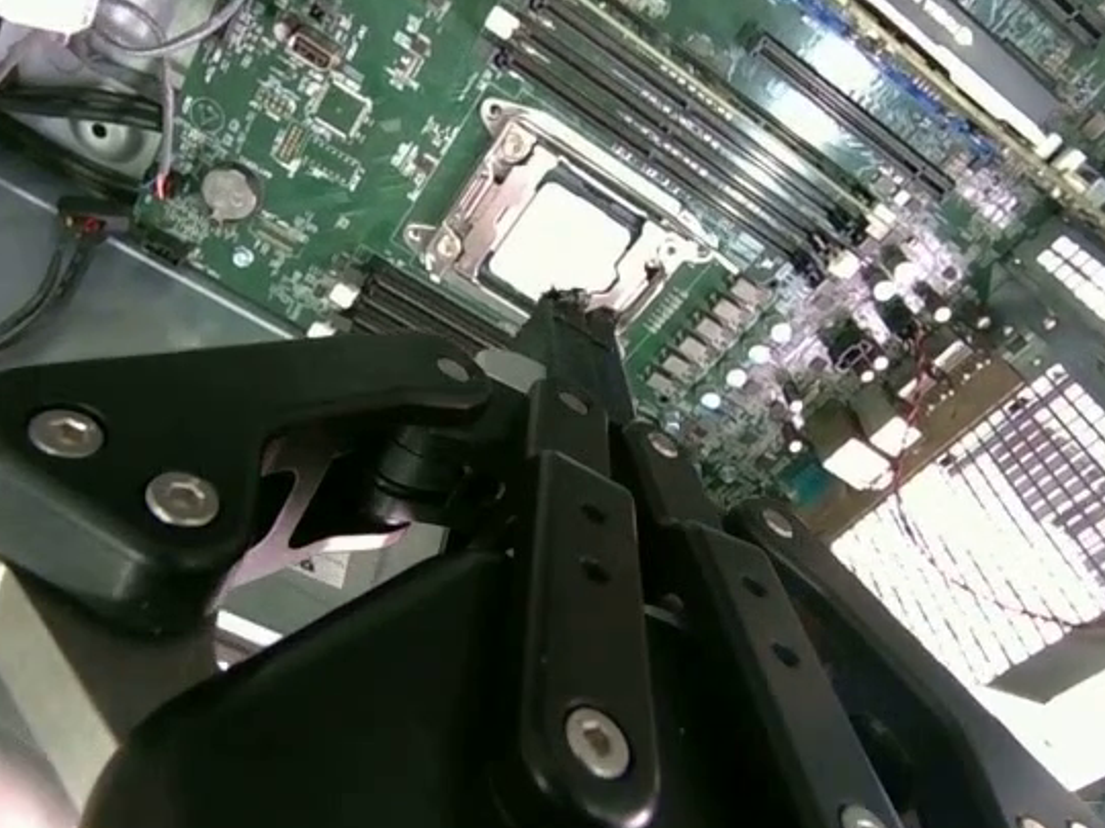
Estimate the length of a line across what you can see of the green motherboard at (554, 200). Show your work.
Real span ≈ 31.6 cm
Edge pixels: (142, 200), (1101, 200)
Span in the image = 1101 − 142 = 959 px
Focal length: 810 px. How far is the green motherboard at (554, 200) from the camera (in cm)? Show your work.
Depth = focal length × real span / span in the image = 810 × 31.6 / 959 = 26.7 cm
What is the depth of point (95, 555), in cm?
6.7
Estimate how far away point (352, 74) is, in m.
0.28
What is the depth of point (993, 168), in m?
0.28
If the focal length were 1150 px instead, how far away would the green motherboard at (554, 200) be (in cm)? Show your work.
Depth = focal length × real span / span in the image = 1150 × 31.6 / 959 = 37.9 cm
